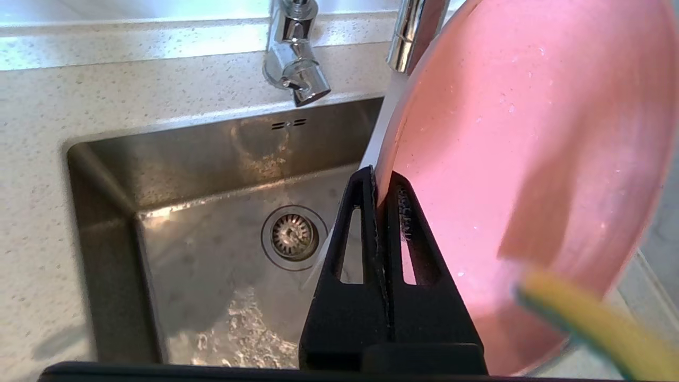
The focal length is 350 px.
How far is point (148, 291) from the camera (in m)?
0.51
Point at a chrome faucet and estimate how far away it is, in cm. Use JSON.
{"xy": [293, 73], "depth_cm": 39.1}
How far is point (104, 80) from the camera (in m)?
0.40
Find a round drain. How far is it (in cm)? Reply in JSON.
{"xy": [293, 229], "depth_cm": 62.0}
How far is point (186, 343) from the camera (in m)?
0.50
